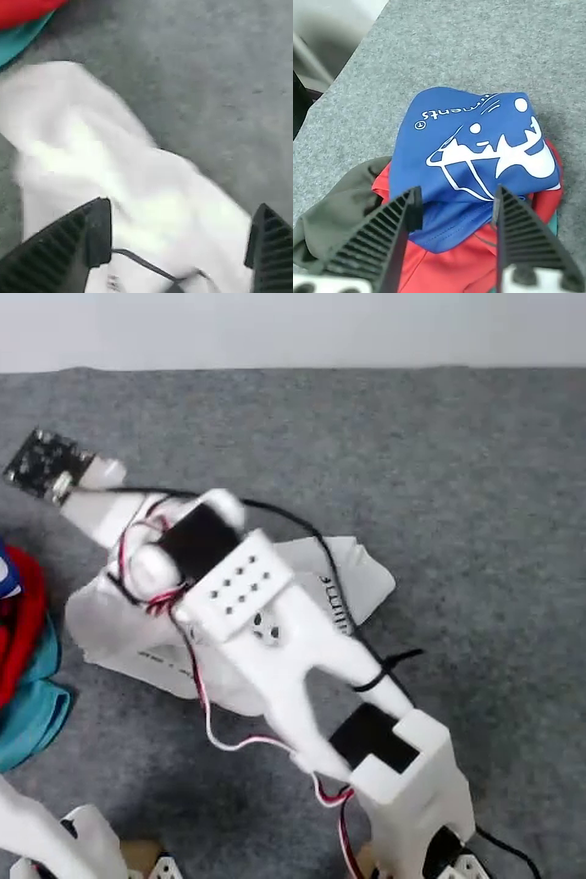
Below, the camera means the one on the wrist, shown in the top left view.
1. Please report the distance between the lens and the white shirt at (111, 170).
24.9cm
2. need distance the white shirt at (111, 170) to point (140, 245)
5.0cm
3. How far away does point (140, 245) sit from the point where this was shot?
25.9cm
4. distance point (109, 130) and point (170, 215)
6.3cm
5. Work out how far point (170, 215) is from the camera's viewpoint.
25.8cm
